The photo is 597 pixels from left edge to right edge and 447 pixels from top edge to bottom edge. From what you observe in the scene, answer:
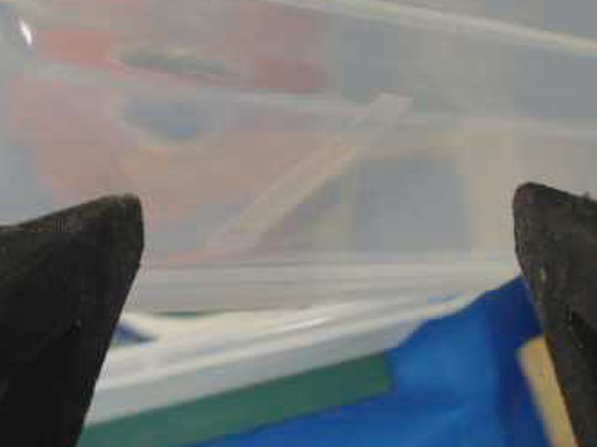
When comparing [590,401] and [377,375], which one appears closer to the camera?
[590,401]

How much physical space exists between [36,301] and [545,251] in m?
0.060

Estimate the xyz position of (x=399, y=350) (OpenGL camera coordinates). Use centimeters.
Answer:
(3.0, -3.8, -34.8)

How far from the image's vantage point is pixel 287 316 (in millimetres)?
274

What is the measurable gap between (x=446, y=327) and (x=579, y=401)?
8.85 inches

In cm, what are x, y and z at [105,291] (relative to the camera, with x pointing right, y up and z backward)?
(-2.3, -0.8, -14.2)

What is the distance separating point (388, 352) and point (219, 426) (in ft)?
0.176

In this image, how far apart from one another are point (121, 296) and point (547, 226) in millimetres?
54

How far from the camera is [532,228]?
145 millimetres

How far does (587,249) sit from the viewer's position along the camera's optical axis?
123 mm

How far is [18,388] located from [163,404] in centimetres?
19.7

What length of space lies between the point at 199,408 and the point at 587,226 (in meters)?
0.226

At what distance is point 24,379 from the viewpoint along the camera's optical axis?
12.9 centimetres

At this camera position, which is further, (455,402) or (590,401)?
(455,402)

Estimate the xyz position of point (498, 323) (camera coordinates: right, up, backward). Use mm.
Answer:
(61, -30, -355)

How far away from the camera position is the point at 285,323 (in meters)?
0.272

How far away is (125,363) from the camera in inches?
10.39

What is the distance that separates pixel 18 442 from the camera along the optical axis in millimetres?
125

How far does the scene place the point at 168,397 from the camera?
0.312 m

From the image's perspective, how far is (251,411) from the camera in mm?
338
